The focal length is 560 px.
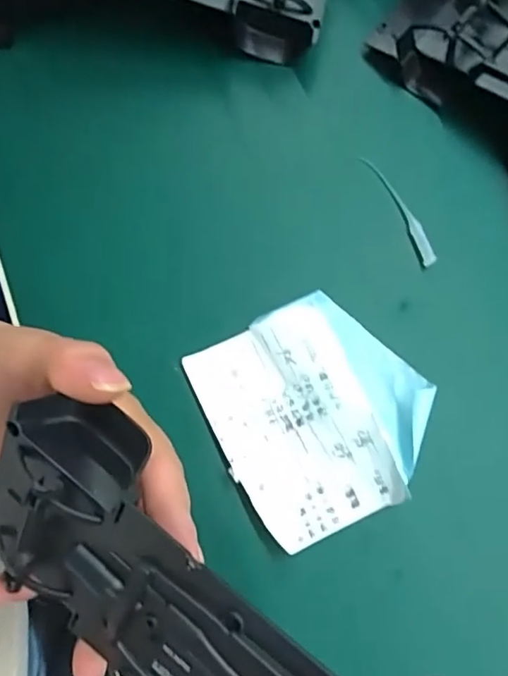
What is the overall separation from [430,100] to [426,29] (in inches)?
1.31

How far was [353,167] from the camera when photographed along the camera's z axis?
1.064ft

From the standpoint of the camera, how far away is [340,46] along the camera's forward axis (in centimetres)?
31.2

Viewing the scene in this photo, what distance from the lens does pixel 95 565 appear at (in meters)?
0.17

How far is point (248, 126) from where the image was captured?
32.7 cm

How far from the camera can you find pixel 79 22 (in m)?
0.30

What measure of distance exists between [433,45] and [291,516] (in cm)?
24.5

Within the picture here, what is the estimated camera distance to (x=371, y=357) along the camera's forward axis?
0.26 meters

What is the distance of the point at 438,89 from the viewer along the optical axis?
0.30 meters

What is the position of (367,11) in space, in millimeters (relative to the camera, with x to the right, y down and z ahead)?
(62, -174, 310)

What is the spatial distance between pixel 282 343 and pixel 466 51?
17.9 centimetres

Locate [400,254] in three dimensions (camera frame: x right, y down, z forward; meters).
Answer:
(0.091, -0.049, 0.345)

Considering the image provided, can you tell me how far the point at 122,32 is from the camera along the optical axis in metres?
0.30

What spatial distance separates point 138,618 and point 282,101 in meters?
0.27

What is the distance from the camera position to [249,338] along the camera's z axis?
262 millimetres

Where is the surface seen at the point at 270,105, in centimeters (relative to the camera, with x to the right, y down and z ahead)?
(1.0, -12.8, 32.0)

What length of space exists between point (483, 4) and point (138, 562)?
0.967ft
